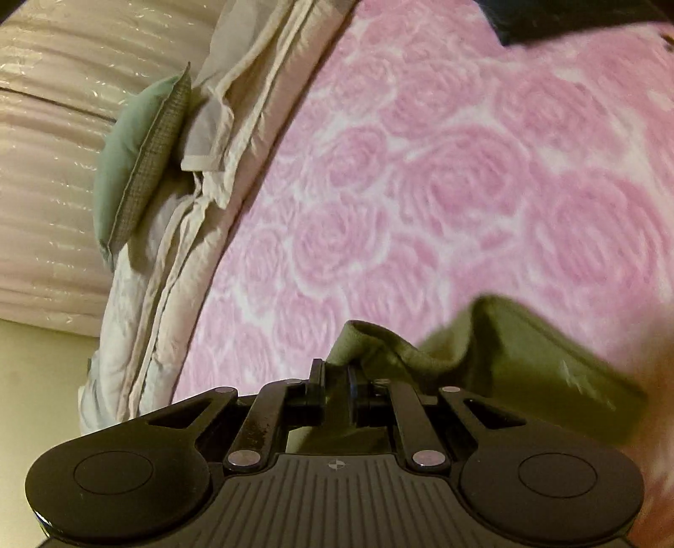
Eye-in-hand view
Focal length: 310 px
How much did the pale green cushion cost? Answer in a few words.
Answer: Can't tell from the photo
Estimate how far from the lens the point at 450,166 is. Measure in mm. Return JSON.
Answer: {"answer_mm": 274}
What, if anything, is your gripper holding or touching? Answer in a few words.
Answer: An olive green cloth
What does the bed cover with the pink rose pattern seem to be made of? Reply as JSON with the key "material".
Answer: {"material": "fabric"}
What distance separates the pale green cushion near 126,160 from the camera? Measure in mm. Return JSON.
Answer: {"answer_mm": 450}
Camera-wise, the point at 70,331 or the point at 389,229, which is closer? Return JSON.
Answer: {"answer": "point at 389,229"}
